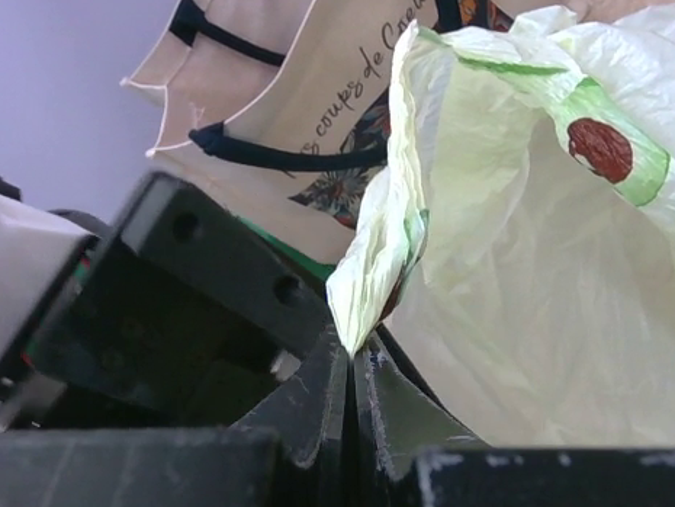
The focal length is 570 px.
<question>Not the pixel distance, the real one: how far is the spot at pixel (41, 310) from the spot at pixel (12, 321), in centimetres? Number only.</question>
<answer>0.7</answer>
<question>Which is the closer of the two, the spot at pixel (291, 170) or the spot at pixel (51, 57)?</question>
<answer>spot at pixel (291, 170)</answer>
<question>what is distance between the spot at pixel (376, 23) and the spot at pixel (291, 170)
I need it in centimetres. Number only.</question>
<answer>11.4</answer>
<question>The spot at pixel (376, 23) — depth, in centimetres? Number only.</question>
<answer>38.6</answer>
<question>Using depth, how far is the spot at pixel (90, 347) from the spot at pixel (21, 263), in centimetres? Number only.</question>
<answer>2.7</answer>
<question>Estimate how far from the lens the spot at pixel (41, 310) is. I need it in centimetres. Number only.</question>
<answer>15.3</answer>
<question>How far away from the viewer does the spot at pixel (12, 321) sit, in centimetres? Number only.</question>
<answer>15.0</answer>
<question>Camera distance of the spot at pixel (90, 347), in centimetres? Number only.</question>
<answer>15.0</answer>
